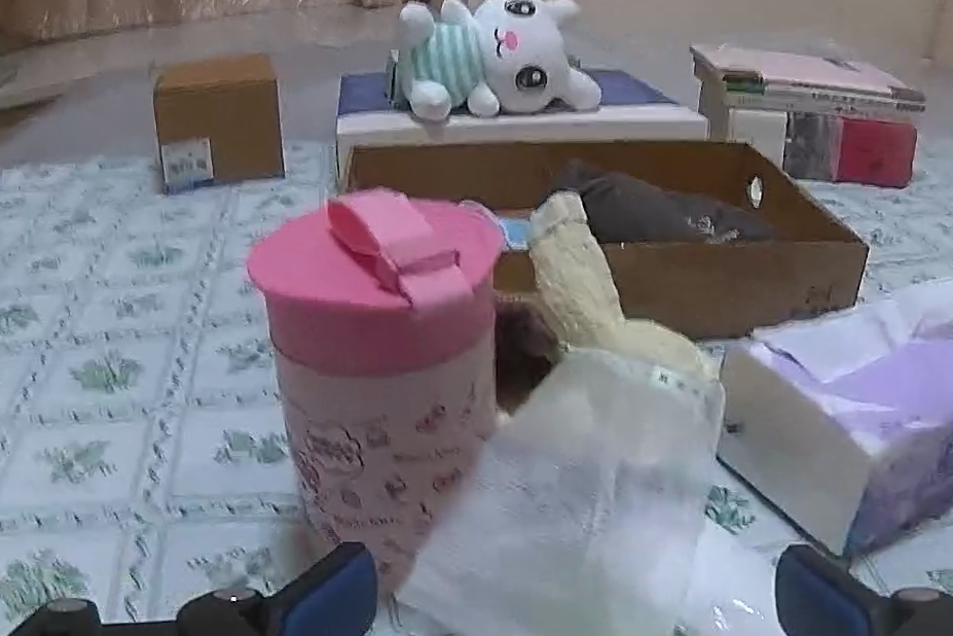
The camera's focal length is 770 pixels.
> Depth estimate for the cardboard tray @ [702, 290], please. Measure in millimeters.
455 mm.
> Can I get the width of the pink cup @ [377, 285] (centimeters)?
7.7 cm.
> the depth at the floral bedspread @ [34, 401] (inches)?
14.4 in.
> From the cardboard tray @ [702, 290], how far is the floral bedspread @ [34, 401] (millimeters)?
406 mm.
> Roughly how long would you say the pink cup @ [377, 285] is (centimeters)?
12.0 cm.
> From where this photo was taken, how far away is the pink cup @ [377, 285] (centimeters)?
23.5 cm.
